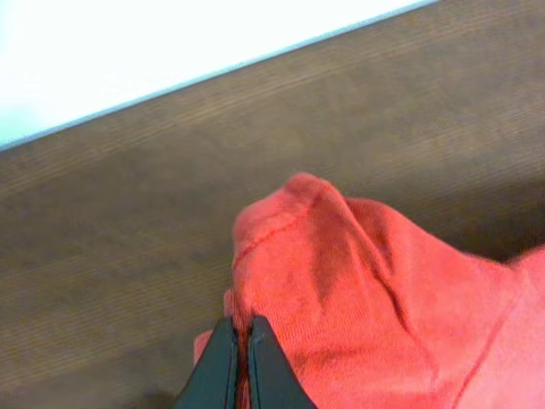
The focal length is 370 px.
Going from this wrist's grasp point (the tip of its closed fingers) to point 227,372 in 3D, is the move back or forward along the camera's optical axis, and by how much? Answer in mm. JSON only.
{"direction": "back", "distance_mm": 30}

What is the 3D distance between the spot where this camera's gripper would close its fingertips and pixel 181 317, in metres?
0.136

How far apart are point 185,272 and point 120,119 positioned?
0.109m

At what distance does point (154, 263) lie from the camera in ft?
0.731

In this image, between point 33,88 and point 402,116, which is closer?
point 33,88

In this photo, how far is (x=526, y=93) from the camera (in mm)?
247

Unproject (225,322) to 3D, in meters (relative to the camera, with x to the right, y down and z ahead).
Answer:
(-0.011, 0.028, 0.087)

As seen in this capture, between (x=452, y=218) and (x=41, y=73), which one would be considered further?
(x=452, y=218)

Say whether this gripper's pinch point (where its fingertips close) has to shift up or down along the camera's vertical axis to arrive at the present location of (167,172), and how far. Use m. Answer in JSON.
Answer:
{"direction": "up", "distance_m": 0.055}

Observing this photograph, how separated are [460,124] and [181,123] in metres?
0.179

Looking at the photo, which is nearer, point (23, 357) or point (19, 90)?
point (19, 90)

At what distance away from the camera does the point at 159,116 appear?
0.239m

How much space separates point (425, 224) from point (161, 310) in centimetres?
16.8

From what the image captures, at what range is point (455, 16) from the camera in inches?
10.04

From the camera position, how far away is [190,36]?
200 mm

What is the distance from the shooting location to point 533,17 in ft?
0.840

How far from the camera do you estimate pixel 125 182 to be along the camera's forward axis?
23.1 centimetres

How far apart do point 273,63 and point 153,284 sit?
0.163 m

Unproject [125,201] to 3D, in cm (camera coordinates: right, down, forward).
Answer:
(-9.4, -0.2, 22.9)

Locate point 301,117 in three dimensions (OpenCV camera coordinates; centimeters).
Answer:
(1.8, -5.6, 24.1)

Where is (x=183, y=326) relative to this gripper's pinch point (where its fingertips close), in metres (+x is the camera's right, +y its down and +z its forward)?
(-0.046, 0.039, 0.122)

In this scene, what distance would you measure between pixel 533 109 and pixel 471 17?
7.3 centimetres

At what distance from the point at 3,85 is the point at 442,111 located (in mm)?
256

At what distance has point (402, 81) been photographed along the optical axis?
24.6 cm

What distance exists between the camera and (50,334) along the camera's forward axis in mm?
214
